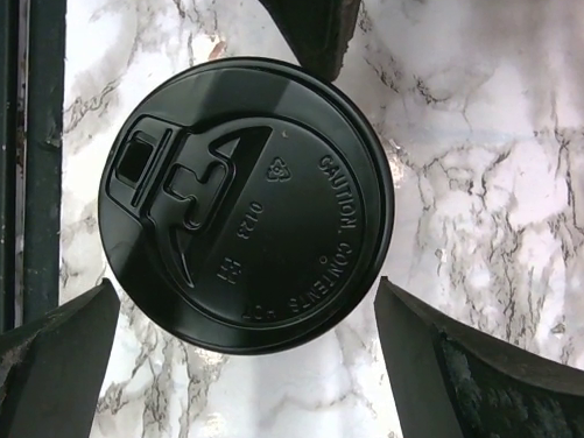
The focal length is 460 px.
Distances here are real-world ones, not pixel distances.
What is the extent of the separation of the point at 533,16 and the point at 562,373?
218 millimetres

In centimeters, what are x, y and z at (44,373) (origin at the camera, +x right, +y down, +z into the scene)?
(-5.5, 3.4, 9.7)

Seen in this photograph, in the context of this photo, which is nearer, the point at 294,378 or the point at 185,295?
the point at 185,295

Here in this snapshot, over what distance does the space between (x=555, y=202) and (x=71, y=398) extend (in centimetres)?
23.4

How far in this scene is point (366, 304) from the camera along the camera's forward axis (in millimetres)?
246

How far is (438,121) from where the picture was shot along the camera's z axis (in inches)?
9.59

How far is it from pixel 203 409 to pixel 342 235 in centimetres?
17.5

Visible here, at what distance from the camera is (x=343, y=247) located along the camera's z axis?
0.127m

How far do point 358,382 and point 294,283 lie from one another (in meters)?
0.141

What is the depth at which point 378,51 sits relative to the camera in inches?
9.71

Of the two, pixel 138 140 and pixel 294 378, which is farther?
pixel 294 378

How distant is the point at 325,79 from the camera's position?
0.133 meters

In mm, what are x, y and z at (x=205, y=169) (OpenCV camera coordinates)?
(-24, -14, 127)

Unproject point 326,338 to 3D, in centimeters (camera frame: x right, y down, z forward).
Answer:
(1.9, 6.5, 24.7)

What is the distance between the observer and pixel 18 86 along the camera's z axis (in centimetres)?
27.0

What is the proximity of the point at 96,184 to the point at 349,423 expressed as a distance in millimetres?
196

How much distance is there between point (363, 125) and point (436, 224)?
0.128 m

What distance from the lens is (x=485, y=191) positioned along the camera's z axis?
0.241 metres

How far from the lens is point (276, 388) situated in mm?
249

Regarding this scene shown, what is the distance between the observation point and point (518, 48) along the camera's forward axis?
0.789 feet

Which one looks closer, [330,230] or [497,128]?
[330,230]
